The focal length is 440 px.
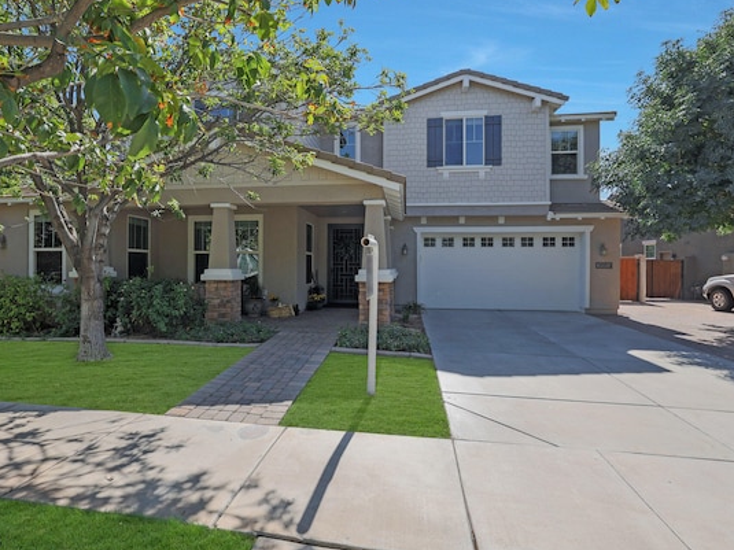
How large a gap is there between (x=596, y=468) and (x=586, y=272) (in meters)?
11.6

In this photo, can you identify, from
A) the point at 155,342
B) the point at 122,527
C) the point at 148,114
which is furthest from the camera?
the point at 155,342

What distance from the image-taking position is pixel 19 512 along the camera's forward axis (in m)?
2.80

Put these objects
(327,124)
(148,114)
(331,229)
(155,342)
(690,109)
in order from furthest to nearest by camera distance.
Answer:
(331,229), (690,109), (155,342), (327,124), (148,114)

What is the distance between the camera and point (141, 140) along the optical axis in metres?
1.77

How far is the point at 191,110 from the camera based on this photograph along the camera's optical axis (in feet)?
8.44

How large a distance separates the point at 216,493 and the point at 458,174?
42.6 ft

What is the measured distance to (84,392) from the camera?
5.24 metres

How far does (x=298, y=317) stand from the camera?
11.7 meters

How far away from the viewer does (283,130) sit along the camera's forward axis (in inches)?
294

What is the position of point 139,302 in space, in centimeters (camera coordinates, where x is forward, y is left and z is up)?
(869, 464, -56)

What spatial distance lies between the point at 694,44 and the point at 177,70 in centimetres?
1124

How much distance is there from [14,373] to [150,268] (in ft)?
17.6

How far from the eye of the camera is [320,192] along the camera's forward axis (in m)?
9.21

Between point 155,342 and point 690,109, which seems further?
point 690,109

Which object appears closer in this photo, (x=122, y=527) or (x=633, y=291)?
(x=122, y=527)

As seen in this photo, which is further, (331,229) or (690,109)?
(331,229)

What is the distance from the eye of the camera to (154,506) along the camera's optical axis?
9.69 ft

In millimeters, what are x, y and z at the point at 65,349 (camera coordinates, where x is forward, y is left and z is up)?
(7641, 5456, -1336)

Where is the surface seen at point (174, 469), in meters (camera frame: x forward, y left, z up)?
(3.47, 1.56, -1.57)

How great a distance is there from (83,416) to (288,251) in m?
7.81

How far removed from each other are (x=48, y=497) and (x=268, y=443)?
1688mm

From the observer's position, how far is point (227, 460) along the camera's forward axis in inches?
145
